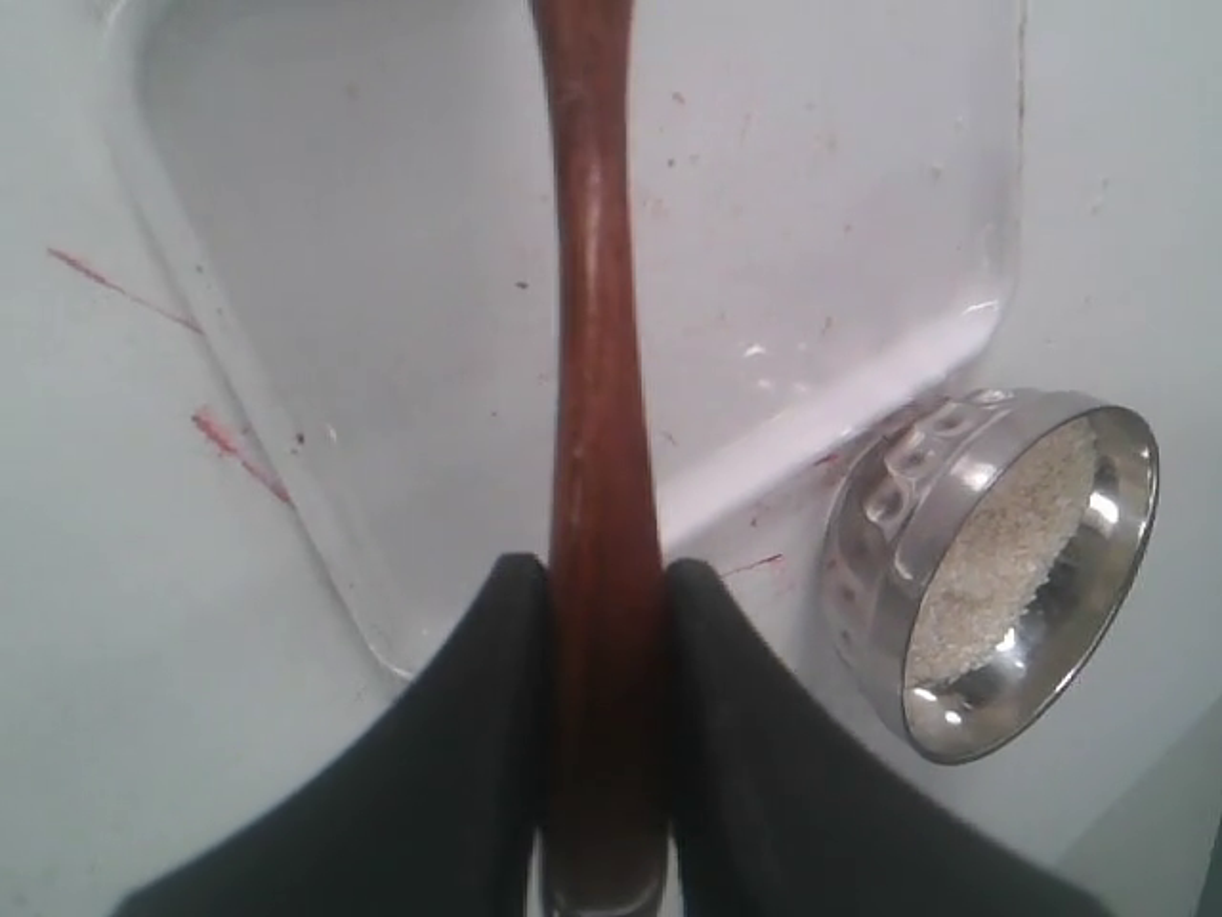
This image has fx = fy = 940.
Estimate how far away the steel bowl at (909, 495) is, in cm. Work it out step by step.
Actual size ≈ 12.8 cm
Edges: (895, 732), (1052, 392)
Apparent size = √((1052 − 895)² + (732 − 392)²) = 374 px
Distance from the camera = focal length × actual size / apparent size = 940 × 12.8 / 374 = 32.2 cm
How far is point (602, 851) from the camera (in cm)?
10.1
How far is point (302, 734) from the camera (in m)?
0.253
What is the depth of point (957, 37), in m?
0.319
